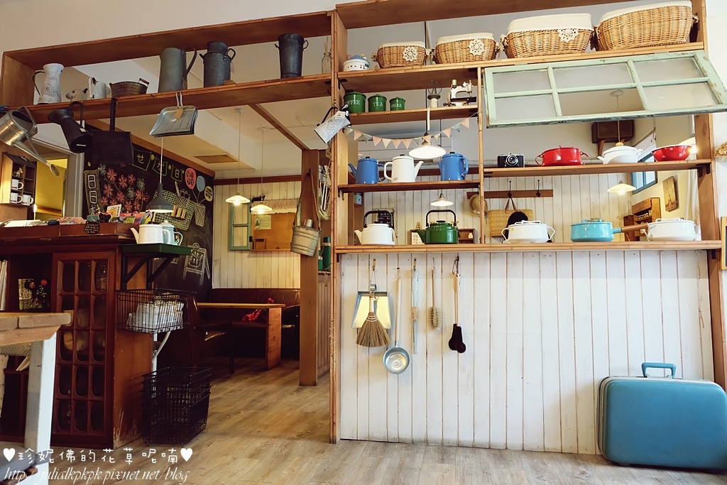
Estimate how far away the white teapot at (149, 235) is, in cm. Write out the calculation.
Edges: (131, 231), (163, 230)
True span ≈ 19.0 cm
Span in pixels = √((163 − 131)² + (231 − 230)²) = 32 px
Focal length ≈ 490 px
Depth = focal length × true span / span in pixels = 490 × 19.0 / 32 = 290.9 cm
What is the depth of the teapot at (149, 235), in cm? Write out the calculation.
Edges: (131, 231), (164, 230)
True span ≈ 19.4 cm
Span in pixels = √((164 − 131)² + (231 − 230)²) = 33 px
Depth = focal length × true span / span in pixels = 490 × 19.4 / 33 = 288.1 cm
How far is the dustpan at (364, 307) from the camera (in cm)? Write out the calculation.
Edges: (352, 319), (391, 319)
True span ≈ 23.4 cm
Span in pixels = 391 − 352 = 39 px
Depth = focal length × true span / span in pixels = 490 × 23.4 / 39 = 294.0 cm
